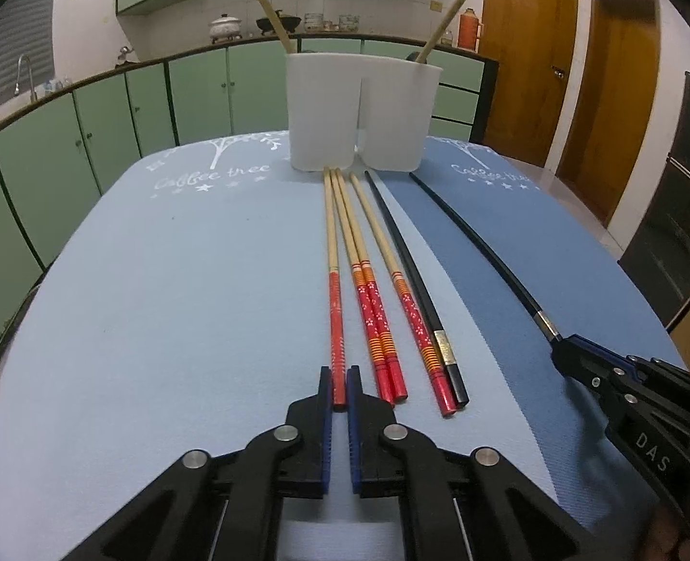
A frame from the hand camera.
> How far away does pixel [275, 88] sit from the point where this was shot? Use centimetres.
152.3 centimetres
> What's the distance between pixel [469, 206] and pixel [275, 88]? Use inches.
70.1 inches
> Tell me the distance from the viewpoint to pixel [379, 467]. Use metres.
0.064 metres
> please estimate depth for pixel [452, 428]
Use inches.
4.3 inches
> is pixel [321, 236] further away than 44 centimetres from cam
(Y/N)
N
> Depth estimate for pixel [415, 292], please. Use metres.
0.167 metres
